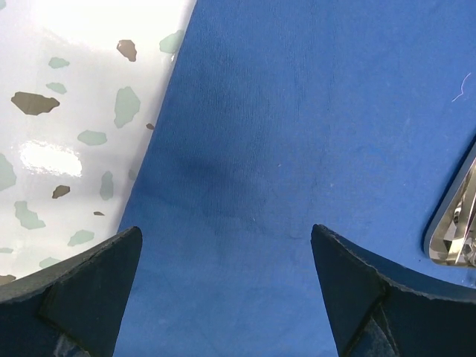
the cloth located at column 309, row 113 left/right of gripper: right
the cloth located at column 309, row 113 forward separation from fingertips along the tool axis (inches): 3
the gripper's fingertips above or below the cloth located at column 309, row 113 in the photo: below
